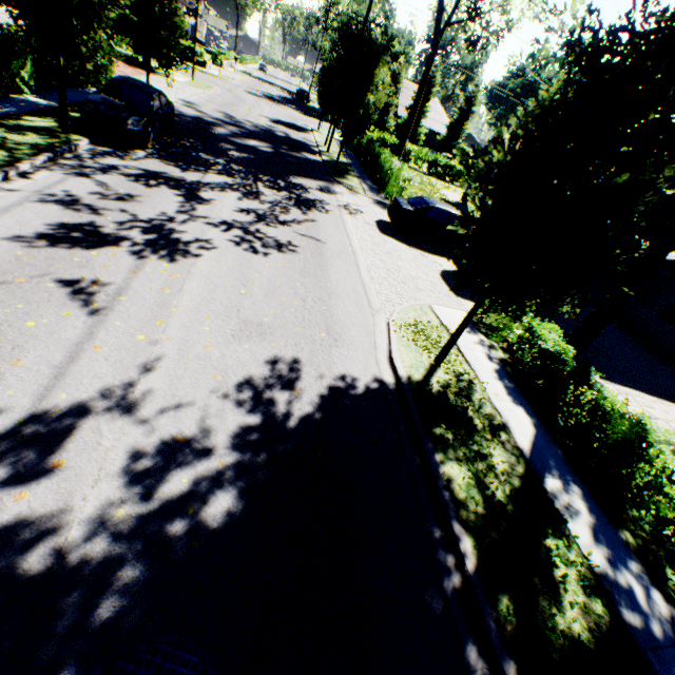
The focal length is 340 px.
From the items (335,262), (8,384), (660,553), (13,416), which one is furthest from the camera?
(335,262)

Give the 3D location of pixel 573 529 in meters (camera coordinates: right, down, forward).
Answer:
(3.66, 2.99, 5.23)

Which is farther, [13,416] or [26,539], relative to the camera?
[13,416]

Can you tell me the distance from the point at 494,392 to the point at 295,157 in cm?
1809

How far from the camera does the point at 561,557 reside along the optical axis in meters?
4.77

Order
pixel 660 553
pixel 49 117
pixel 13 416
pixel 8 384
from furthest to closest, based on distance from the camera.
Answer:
pixel 49 117 → pixel 660 553 → pixel 8 384 → pixel 13 416

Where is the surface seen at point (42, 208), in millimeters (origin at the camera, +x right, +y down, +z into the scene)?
(-6356, -2786, 7277)

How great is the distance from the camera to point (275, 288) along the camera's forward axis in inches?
311

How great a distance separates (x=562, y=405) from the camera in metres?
7.27

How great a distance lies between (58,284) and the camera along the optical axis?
5.71 meters

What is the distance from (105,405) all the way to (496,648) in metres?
5.34

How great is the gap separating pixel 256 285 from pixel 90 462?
4817 millimetres

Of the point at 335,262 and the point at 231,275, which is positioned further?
the point at 335,262

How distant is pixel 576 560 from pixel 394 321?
215 inches

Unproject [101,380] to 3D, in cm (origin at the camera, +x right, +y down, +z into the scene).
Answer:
(-321, 58, 459)

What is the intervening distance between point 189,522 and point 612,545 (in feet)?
20.4

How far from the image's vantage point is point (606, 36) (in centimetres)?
441

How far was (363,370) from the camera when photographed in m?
6.69

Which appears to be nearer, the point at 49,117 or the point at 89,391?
the point at 89,391

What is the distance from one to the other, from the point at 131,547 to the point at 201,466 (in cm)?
103

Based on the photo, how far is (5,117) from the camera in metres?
10.0

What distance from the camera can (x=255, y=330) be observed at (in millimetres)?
6508

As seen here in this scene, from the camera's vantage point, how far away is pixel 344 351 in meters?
6.95
